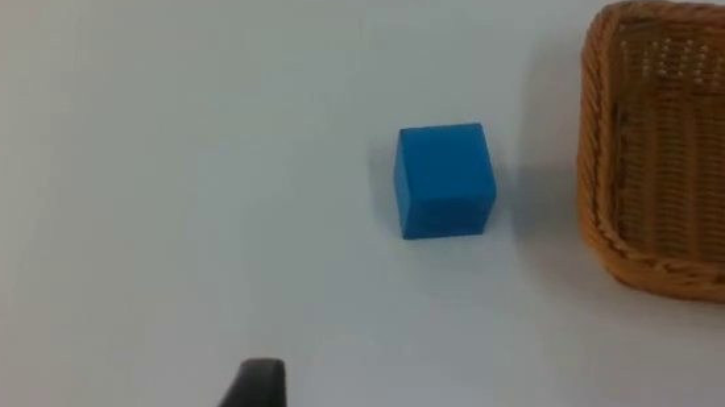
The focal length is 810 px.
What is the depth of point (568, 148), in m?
0.52
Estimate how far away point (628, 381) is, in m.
0.44
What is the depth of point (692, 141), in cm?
50.5
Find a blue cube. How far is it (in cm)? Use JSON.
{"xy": [444, 181], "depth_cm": 44.9}
